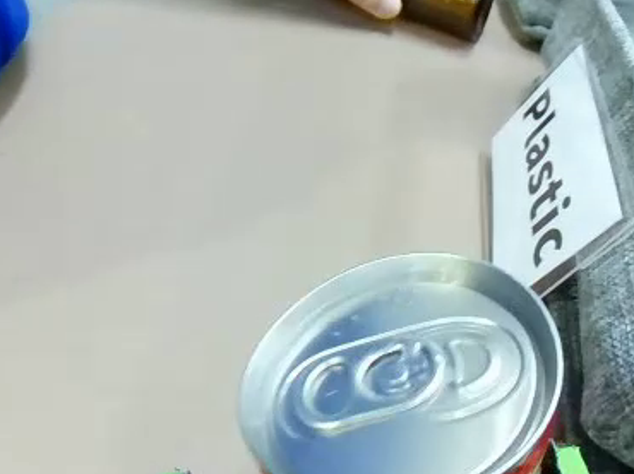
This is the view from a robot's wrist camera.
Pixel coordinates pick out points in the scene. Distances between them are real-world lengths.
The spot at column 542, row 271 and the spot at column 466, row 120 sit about 0.138 m from each other.
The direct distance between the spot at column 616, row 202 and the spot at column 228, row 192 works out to 0.165 m.
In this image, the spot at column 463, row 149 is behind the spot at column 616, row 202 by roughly 0.124 m.
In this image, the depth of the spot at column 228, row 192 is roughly 0.281 m.
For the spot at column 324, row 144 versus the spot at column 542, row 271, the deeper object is the spot at column 324, row 144.
